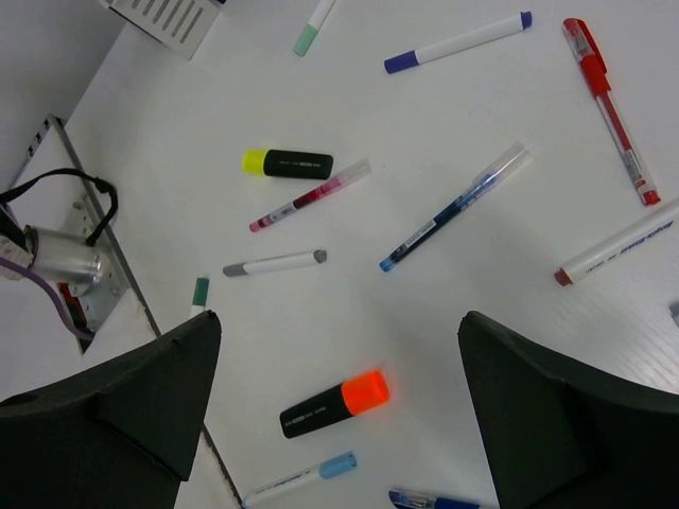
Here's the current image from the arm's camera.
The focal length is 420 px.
the red pen located at <588, 55> left or right of hand: Right
the orange highlighter located at <362, 392> left/right of gripper: Right
fingertips to the blue pen located at <515, 156>: 22.6 cm
measured depth of the orange highlighter located at <362, 392>: 32.4 cm
